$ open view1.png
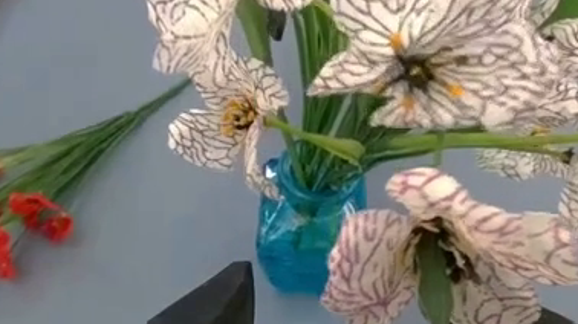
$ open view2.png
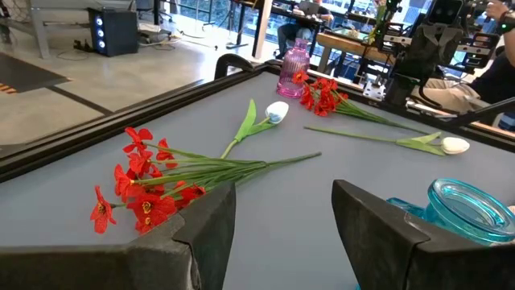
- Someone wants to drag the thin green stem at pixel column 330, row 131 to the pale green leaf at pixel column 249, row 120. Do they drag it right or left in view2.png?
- Left.
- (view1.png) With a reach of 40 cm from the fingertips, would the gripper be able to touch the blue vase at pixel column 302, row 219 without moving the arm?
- Yes.
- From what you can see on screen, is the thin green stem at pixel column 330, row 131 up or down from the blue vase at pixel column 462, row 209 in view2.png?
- Up.
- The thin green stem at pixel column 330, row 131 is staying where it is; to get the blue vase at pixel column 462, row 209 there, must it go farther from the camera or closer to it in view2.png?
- Farther.
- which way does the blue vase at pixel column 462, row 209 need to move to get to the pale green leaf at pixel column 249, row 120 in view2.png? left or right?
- Left.
